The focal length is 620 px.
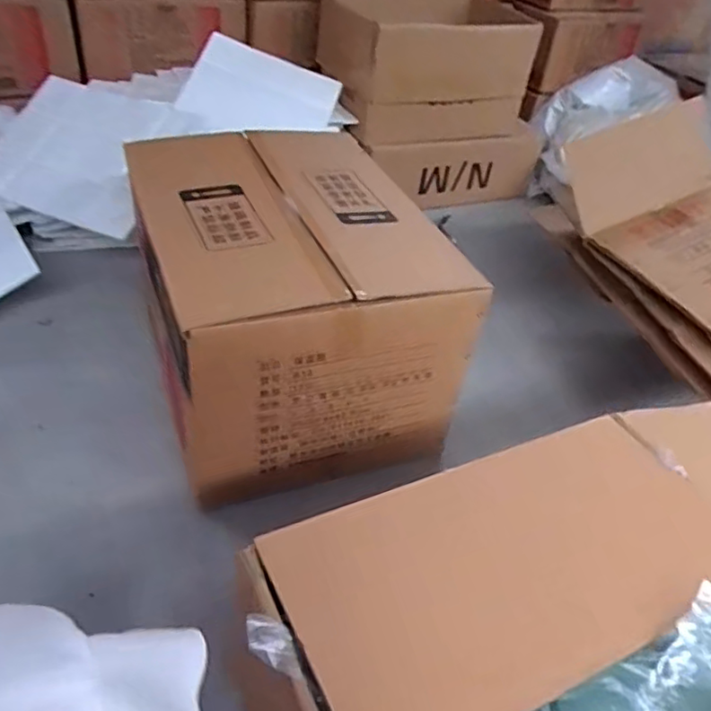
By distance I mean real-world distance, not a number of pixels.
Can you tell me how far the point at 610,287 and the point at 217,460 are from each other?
0.995 meters

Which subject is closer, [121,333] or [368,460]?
[368,460]

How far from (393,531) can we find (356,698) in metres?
0.186

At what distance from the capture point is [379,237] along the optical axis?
4.053 feet

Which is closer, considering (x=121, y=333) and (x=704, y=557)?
(x=704, y=557)

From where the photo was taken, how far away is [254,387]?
3.285 feet

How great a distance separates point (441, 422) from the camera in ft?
4.087

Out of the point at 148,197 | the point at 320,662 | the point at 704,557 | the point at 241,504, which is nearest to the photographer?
the point at 320,662

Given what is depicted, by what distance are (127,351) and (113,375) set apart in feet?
0.213

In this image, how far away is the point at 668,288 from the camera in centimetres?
132.6

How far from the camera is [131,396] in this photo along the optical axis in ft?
4.530

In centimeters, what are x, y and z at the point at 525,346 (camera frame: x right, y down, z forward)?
(43.1, -2.4, 157.4)

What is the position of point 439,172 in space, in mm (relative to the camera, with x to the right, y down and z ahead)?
(298, -650, 2210)

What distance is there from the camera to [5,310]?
58.25 inches

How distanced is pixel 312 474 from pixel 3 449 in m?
0.697

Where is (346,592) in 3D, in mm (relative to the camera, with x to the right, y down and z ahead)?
(-11, 267, 700)

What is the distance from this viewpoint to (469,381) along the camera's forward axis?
1.600m

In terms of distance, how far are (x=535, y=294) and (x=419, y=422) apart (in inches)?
23.24

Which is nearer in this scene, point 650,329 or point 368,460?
point 368,460

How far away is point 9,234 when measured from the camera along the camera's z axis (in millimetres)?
1398

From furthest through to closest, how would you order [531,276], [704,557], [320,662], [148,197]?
[531,276] → [148,197] → [704,557] → [320,662]

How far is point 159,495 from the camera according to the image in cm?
130.0

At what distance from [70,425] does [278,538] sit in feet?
3.010
